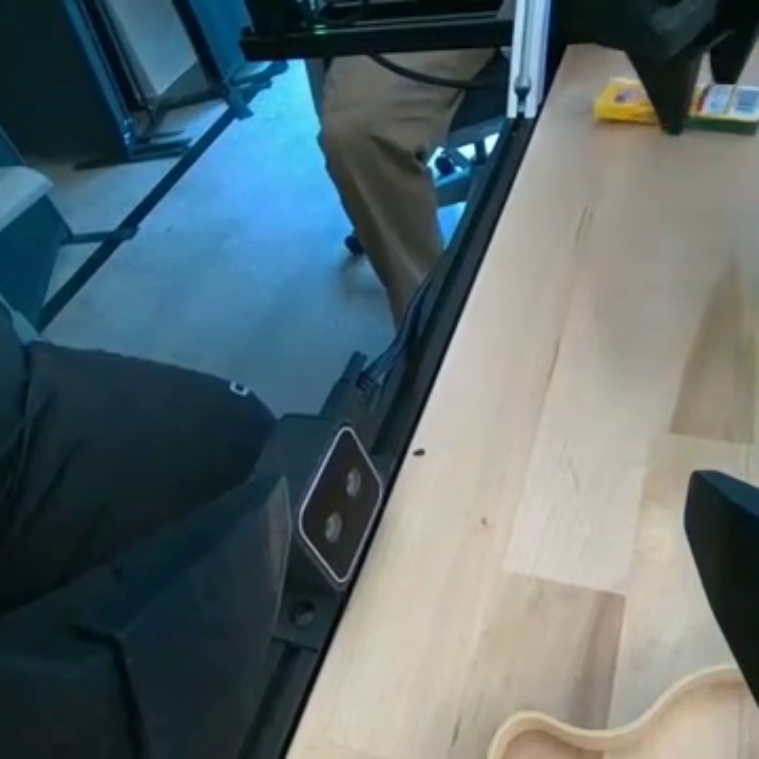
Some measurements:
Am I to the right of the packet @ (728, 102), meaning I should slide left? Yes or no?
No

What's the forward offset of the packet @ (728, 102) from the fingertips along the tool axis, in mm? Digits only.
334

